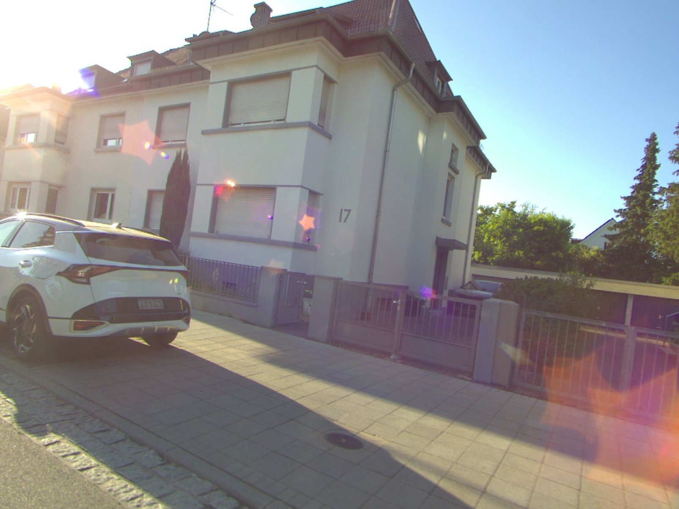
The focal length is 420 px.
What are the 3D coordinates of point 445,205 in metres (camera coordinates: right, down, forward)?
(3.96, -1.77, 15.61)

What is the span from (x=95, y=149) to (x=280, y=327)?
1449 cm

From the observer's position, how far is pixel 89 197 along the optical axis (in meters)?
18.3

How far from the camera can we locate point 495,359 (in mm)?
6150

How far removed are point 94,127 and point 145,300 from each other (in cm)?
1685

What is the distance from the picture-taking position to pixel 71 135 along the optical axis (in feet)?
64.1

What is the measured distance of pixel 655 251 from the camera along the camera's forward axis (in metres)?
35.2

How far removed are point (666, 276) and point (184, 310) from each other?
109 feet

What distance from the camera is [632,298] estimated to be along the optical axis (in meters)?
20.3

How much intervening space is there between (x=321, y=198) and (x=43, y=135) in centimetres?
1474

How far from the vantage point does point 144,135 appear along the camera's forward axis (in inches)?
651

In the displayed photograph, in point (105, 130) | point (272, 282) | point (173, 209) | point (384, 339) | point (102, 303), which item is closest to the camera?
point (102, 303)

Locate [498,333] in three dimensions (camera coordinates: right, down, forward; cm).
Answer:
(236, 114, 616)

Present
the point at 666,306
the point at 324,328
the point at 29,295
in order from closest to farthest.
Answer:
the point at 29,295 < the point at 324,328 < the point at 666,306

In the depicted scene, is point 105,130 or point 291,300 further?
point 105,130

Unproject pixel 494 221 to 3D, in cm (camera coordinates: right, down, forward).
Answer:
(1321, -268, 3540)

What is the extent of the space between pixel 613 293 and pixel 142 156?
2267 centimetres

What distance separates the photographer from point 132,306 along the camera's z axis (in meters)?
4.91

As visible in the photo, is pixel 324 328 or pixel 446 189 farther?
pixel 446 189

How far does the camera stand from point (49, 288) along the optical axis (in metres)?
4.60

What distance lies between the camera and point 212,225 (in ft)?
41.7

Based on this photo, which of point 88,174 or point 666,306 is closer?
point 88,174

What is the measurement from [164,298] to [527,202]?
54.9m
